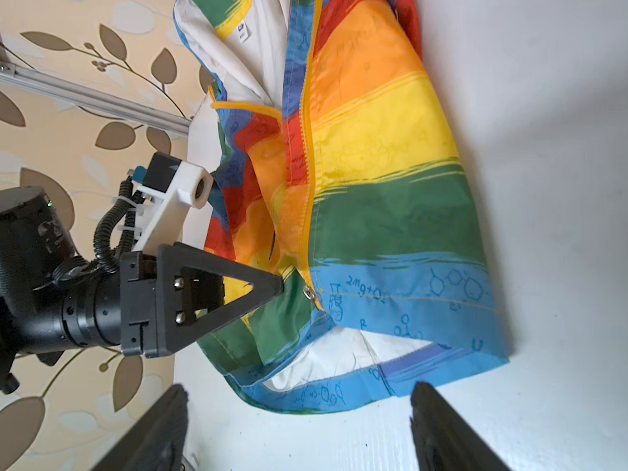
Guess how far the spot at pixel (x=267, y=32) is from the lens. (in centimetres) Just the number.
34.8
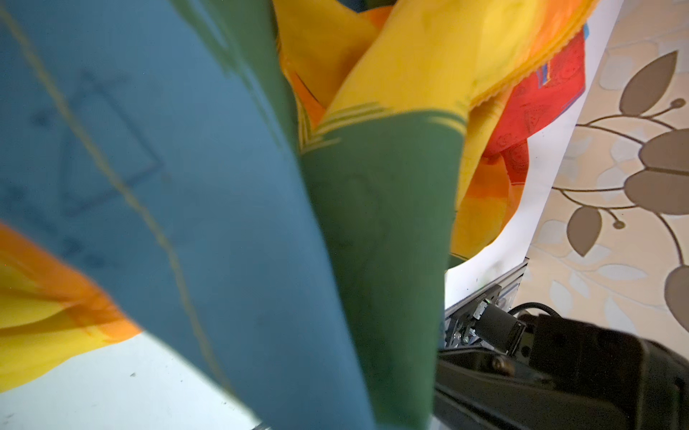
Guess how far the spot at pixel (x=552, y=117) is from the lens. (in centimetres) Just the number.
18.9
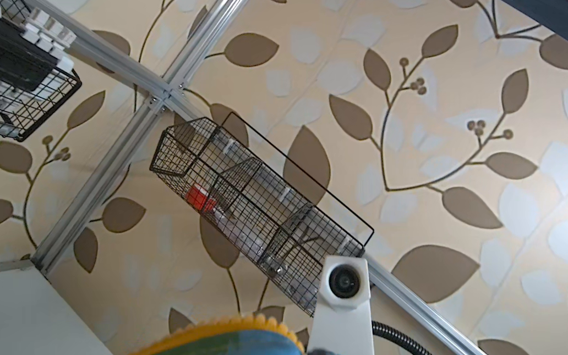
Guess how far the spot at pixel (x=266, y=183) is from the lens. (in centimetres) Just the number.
70.8
